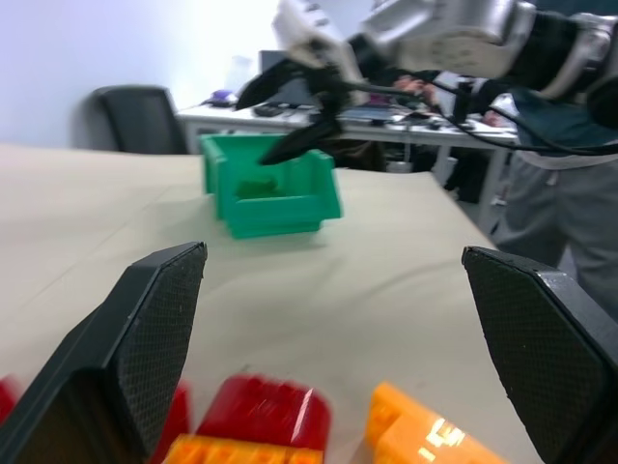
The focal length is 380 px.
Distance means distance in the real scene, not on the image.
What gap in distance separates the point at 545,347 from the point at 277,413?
12.3 centimetres

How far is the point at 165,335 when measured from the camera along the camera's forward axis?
2.85 inches

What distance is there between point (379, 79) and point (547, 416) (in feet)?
1.036

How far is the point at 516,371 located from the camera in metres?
0.076

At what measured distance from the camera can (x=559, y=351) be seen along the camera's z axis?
6.5cm

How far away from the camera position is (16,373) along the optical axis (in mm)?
203

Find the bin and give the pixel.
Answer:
(275, 207)

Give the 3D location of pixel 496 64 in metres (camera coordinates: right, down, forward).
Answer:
(0.154, -0.139, 0.310)

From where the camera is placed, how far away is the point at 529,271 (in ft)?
0.251

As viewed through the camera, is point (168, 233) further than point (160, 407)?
Yes

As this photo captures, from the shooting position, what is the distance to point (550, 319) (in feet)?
0.221

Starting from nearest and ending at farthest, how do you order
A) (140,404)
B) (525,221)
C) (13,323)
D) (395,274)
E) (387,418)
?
(140,404), (387,418), (13,323), (395,274), (525,221)

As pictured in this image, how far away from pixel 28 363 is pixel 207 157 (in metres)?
0.298

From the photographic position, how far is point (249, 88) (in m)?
0.360

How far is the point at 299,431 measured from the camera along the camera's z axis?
15.6 cm

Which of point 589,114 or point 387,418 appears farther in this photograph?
point 589,114

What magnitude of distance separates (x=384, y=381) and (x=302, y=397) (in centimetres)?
6.8

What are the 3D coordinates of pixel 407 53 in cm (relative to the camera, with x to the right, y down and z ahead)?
(8.2, -15.0, 31.5)
